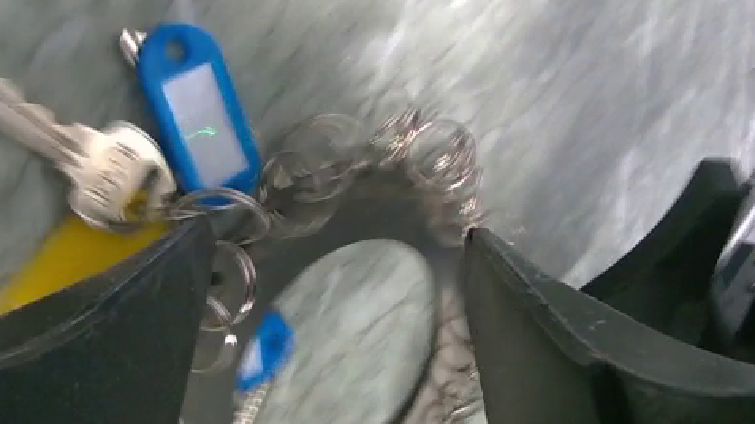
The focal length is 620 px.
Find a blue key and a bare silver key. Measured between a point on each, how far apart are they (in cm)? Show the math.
Blue key: pixel (206, 135), depth ≈ 15.4 cm
Bare silver key: pixel (117, 162), depth ≈ 14.5 cm
Gap across the image ≈ 2.0 cm
Depth gap = 15.4 - 14.5 = 0.9 cm
Straight-line distance = √(gap across the image² + depth gap²) = √(2.0² + 0.9²) = 2.2 cm
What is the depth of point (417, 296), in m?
0.228
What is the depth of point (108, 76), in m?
0.143
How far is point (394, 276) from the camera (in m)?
0.218
